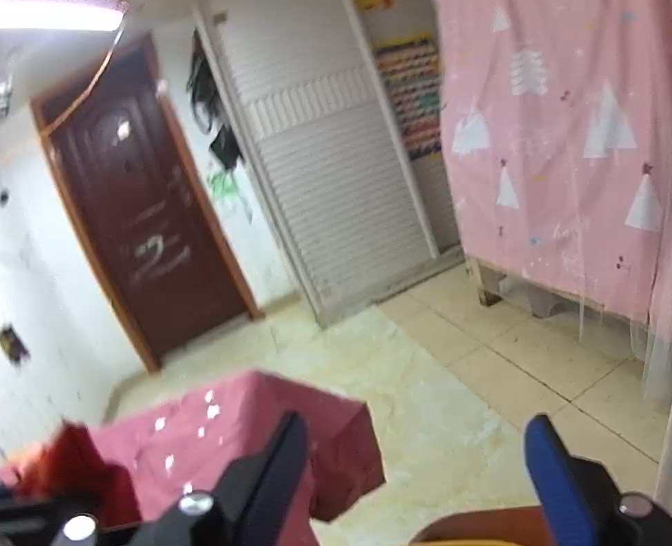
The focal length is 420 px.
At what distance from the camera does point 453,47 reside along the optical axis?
1.45 metres

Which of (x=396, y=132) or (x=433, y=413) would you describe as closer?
(x=433, y=413)

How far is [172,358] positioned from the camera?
2.75 metres

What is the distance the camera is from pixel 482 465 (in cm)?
104.9

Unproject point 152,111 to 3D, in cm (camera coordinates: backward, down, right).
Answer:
(-240.9, -104.2, -120.6)

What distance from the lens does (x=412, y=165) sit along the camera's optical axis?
2219 millimetres

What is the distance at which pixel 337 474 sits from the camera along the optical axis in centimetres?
45.8

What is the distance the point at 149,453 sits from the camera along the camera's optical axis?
0.34 m

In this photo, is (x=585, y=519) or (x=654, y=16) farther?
(x=654, y=16)

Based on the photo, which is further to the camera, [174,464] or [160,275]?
[160,275]

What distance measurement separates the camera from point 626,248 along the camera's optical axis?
92.1 centimetres

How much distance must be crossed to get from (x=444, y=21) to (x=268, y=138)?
97.6 cm

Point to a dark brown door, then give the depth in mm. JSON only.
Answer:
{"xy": [147, 230], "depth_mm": 2567}

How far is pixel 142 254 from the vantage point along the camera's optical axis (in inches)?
101.68

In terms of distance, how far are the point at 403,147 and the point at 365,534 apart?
1.81m

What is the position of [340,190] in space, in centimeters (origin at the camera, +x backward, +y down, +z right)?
(-213.5, -41.9, 1.5)

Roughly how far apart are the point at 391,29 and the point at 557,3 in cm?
126.7

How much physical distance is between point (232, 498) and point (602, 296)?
1.24m
